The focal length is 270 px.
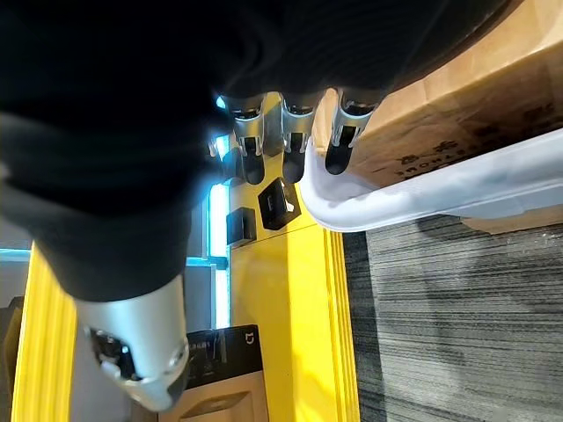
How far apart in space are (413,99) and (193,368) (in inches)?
25.68

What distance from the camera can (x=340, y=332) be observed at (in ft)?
1.827

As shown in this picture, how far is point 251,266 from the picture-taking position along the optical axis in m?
0.743

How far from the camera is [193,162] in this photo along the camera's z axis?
0.194ft

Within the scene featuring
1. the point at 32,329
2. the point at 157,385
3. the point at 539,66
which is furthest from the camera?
the point at 32,329

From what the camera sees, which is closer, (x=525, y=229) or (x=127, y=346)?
(x=127, y=346)

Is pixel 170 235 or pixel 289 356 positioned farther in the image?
pixel 289 356

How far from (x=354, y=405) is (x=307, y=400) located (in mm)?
107

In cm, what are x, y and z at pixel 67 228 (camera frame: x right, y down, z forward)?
(-4.2, 0.2, 5.4)

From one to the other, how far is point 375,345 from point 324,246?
0.889 feet

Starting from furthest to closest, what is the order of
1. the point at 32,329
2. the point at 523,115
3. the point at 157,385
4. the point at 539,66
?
the point at 32,329, the point at 523,115, the point at 539,66, the point at 157,385

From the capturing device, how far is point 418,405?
0.534 metres

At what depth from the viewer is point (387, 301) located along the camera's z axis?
613mm

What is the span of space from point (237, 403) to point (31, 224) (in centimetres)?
71.1

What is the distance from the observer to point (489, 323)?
1.538 feet

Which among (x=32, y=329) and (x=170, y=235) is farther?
(x=32, y=329)

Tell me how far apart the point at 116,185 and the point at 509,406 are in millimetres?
652

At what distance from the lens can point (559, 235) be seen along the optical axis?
0.413 metres

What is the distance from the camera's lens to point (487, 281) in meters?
0.479

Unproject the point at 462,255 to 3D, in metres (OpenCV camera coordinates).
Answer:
(0.366, 0.068, 0.515)

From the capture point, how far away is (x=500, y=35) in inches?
5.23

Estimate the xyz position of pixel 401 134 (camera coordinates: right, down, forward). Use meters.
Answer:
(0.088, -0.059, 0.183)

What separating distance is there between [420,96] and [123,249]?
176 millimetres
